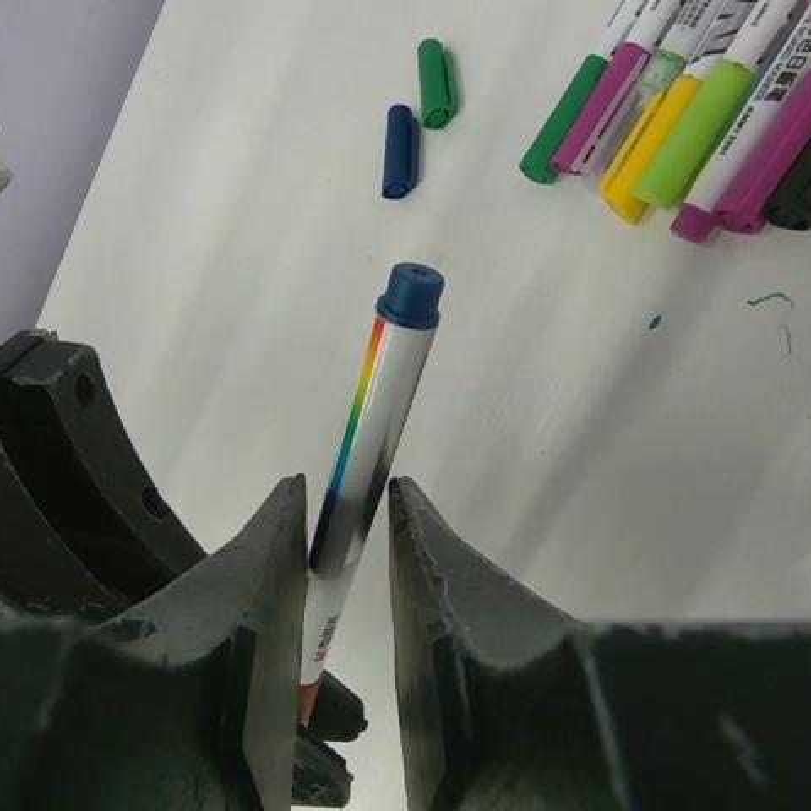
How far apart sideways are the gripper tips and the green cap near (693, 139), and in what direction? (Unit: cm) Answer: Right by 9.3 centimetres
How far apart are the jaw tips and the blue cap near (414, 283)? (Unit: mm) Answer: 56 millimetres
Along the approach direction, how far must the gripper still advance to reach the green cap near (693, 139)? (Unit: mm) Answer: 99 millimetres
